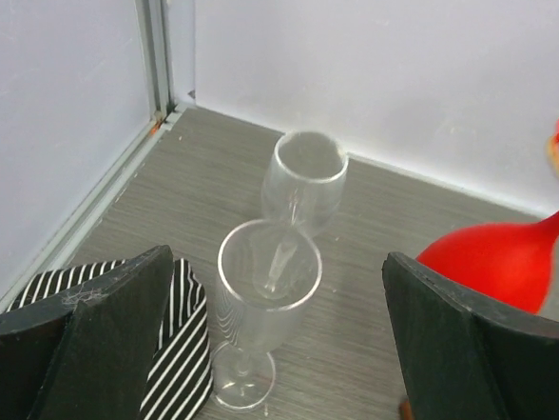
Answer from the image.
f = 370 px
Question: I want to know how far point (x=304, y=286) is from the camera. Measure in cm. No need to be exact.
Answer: 19 cm.

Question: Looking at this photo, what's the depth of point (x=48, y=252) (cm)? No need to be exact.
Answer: 41 cm.

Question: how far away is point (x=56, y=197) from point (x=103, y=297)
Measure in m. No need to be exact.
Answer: 0.42 m.

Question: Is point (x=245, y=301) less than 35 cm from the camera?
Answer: Yes.

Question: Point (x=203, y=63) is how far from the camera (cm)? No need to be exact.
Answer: 54 cm.

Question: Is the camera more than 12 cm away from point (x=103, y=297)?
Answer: No.

